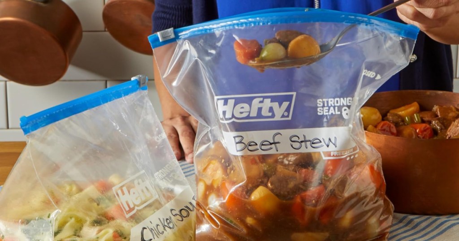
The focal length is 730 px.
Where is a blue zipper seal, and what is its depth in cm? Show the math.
Location: (282, 19)
Opposite edges: (148, 37), (418, 28)
Apparent size = √((418 - 148)² + (37 - 28)²) = 270 px
Physical size ≈ 26.4 cm
Distance from the camera = focal length × physical size / apparent size = 730 × 26.4 / 270 = 71.4 cm
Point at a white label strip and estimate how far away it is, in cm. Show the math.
Location: (289, 140)
Opposite edges: (226, 143), (351, 138)
Apparent size = √((351 - 226)² + (143 - 138)²) = 125 px
Physical size ≈ 12.4 cm
Distance from the camera = focal length × physical size / apparent size = 730 × 12.4 / 125 = 72.4 cm
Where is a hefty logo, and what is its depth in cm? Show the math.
Location: (255, 107)
Opposite edges: (217, 109), (293, 104)
Apparent size = √((293 - 217)² + (109 - 104)²) = 76 px
Physical size ≈ 7.4 cm
Distance from the camera = focal length × physical size / apparent size = 730 × 7.4 / 76 = 71.1 cm
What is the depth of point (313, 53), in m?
0.71
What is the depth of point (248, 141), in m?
0.72
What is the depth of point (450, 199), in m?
0.80
